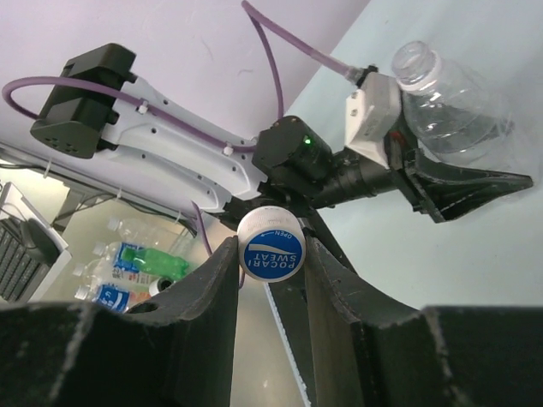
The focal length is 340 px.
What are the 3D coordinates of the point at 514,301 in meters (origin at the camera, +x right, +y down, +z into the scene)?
(0.228, 0.092, 0.307)

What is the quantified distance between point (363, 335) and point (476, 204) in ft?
1.081

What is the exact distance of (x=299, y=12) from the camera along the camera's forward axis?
2.352 ft

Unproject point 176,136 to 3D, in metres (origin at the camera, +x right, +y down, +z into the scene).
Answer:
(-0.099, -0.069, 0.350)

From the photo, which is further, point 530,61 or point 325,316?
point 530,61

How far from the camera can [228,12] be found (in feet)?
2.243

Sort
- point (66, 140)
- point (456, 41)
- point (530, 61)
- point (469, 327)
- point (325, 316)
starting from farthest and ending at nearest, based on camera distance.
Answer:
point (456, 41)
point (530, 61)
point (66, 140)
point (325, 316)
point (469, 327)

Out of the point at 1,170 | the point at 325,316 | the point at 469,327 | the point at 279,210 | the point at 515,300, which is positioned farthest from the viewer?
the point at 1,170

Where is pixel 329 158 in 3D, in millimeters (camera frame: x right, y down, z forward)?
(59, -47, 345)

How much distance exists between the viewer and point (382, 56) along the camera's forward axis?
59.6 centimetres

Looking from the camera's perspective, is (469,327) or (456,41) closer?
(469,327)

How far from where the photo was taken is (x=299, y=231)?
0.136 metres

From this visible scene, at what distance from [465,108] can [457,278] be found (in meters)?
0.193

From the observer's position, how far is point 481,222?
14.07 inches

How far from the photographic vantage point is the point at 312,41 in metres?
0.759

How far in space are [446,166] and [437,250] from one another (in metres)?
0.134

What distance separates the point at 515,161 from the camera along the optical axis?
1.160ft

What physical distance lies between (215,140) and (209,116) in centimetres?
46.6

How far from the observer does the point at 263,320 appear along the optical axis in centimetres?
57.1

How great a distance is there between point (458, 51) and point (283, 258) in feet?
1.583

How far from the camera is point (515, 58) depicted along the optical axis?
15.66 inches

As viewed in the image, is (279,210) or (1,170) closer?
(279,210)

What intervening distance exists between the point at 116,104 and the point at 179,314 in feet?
1.014
